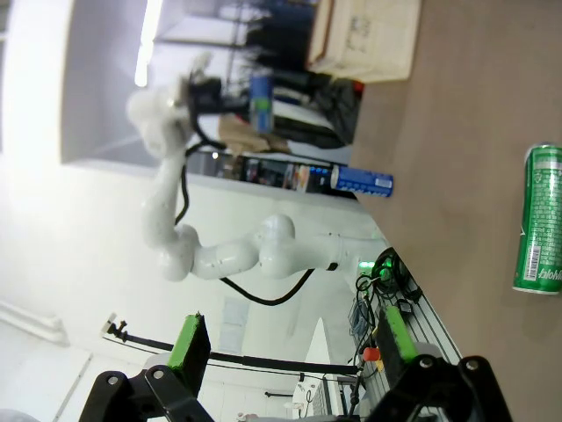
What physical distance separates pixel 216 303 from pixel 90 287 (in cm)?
88.1

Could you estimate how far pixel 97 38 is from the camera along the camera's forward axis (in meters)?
1.698

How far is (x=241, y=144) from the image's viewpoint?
165.8 centimetres

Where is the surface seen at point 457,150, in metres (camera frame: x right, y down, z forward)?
(0.269, -0.102, 0.440)

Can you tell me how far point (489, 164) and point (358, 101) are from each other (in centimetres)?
114.1

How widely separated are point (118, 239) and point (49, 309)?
3.222ft

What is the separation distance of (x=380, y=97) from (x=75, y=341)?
99.91 inches

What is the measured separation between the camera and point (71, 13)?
4.570ft

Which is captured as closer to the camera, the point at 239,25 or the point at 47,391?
the point at 239,25

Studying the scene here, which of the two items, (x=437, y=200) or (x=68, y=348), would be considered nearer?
(x=437, y=200)

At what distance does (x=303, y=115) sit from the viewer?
5.142ft

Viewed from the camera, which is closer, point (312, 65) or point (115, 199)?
point (312, 65)

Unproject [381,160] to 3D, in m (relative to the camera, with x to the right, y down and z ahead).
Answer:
(0.248, -0.140, 0.769)

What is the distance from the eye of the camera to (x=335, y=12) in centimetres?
56.3

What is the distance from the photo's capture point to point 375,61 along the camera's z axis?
0.621 meters

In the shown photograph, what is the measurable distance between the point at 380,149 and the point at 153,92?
57.3 centimetres

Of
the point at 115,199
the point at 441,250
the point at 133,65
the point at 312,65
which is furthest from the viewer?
the point at 133,65

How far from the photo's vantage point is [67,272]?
1822 mm

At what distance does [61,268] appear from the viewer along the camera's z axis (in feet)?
5.960

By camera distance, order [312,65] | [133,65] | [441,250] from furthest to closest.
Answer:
[133,65] → [312,65] → [441,250]

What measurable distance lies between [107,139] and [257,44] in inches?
49.08

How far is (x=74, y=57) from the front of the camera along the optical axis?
1552mm

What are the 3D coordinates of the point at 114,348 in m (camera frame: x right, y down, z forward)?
(-1.197, 0.943, 1.997)
